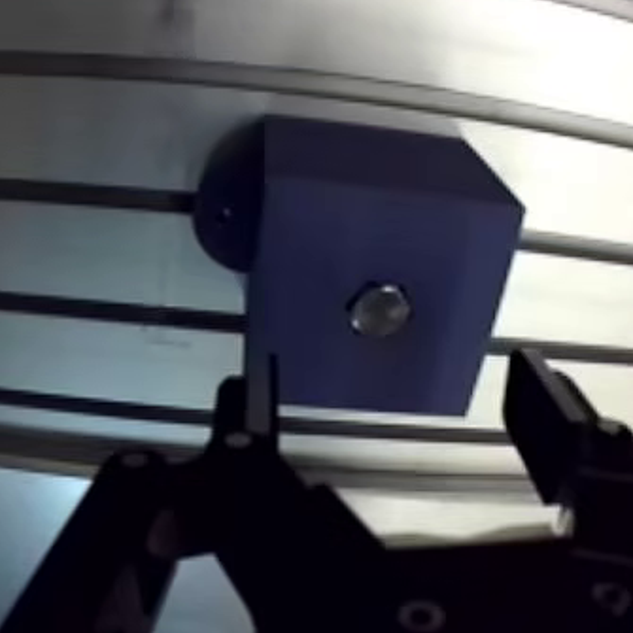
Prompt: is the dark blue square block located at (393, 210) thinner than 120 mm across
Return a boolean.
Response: True

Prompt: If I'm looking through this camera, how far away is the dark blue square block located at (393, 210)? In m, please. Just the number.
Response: 0.197

